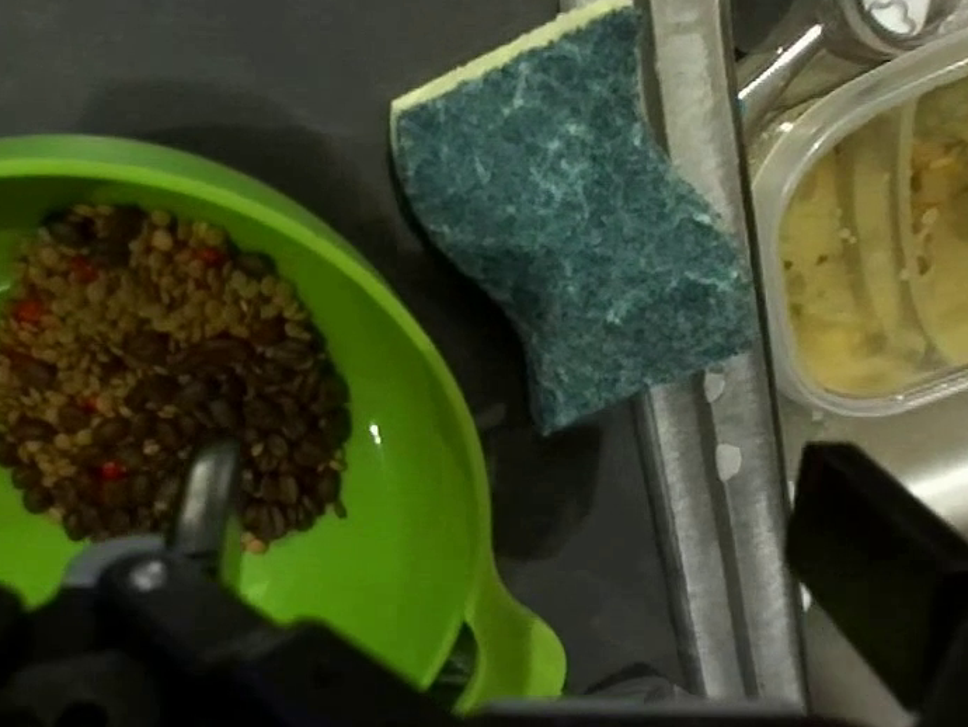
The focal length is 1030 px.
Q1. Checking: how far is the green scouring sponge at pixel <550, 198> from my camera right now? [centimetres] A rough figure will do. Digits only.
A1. 27

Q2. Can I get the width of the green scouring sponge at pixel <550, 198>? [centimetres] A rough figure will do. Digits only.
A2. 6

